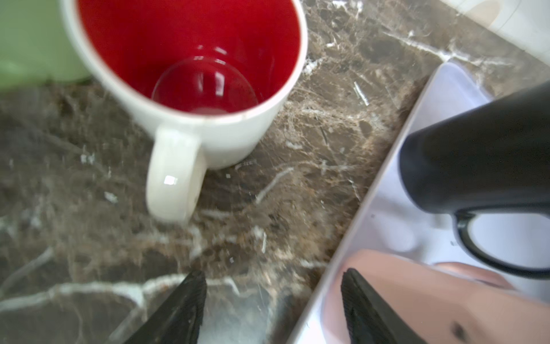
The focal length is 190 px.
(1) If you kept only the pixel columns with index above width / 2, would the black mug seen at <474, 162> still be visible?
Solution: Yes
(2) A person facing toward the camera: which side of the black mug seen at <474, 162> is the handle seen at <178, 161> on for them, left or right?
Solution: Right
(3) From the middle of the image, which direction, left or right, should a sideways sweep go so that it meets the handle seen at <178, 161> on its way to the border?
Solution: Left
